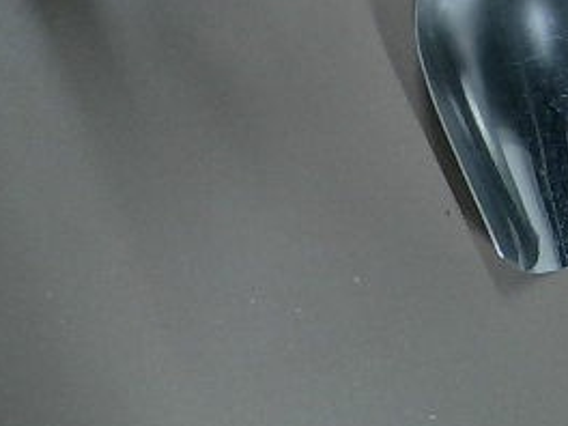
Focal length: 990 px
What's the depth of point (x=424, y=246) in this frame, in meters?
0.409 meters
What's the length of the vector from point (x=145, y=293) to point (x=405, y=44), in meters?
0.145 meters
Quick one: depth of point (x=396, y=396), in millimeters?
405 millimeters
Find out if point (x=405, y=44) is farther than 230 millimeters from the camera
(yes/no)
Yes
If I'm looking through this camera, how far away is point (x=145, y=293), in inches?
15.7 inches
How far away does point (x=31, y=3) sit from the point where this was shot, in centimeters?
40.3 centimeters
